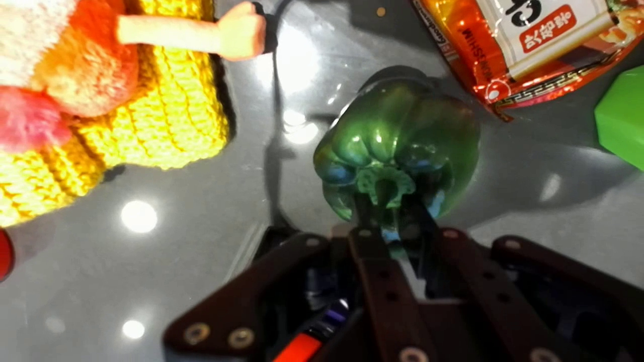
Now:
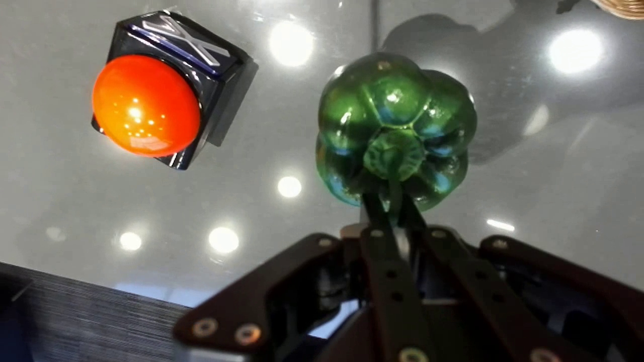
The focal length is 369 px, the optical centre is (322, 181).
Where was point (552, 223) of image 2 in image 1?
out of view
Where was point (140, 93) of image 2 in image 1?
out of view
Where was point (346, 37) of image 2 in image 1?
hidden
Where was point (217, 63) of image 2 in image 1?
hidden
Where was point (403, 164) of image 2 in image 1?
moved
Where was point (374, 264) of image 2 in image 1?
on the gripper
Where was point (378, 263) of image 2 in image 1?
on the gripper
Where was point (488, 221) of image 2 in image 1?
out of view
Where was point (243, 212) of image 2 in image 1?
out of view
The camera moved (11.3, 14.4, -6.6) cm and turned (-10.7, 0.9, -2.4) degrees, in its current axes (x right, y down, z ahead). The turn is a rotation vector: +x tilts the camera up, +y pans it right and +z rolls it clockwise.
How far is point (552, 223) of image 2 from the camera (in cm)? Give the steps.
Match in image 1: out of view, so can't triangulate
Depth: about 45.8 cm
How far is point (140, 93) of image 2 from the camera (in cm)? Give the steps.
Match in image 1: out of view, so can't triangulate
Depth: about 29.5 cm
